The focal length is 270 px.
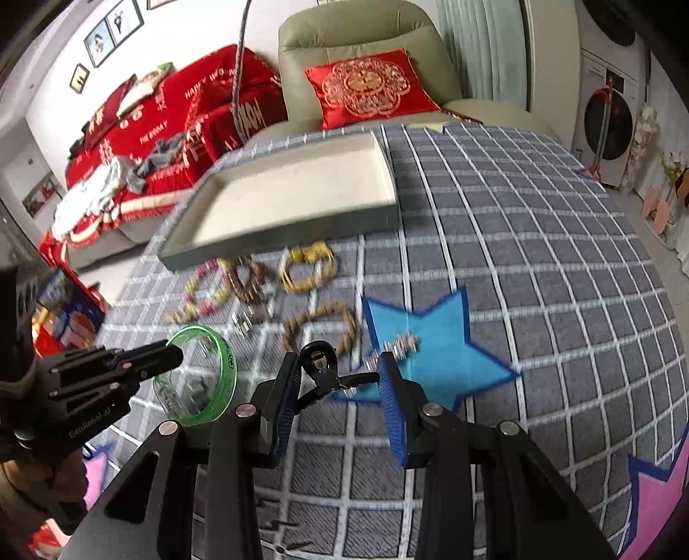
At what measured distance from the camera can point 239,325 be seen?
0.23m

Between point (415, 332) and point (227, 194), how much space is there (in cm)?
36.6

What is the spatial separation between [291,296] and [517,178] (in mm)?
327

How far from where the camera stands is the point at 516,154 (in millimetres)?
309

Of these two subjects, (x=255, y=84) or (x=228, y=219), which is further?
(x=255, y=84)

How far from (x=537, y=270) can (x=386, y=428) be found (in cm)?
18.8

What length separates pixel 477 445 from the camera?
63 mm

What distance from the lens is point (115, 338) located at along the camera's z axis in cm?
26.2

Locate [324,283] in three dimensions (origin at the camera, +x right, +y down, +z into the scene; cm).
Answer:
(-1.1, -0.9, 23.3)

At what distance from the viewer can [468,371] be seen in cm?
16.0

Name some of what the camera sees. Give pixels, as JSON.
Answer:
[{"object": "black hair clip", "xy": [321, 366]}, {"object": "pink star", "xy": [659, 504]}]

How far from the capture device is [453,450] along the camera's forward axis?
0.06 metres

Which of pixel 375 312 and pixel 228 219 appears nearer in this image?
pixel 375 312

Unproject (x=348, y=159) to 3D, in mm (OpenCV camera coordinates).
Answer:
(16, -205, 365)

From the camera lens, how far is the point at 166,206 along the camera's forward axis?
100.7 centimetres

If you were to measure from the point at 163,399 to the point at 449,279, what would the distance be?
24.7cm

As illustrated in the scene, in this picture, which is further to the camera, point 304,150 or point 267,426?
point 304,150

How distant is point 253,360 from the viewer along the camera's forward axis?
0.20 metres
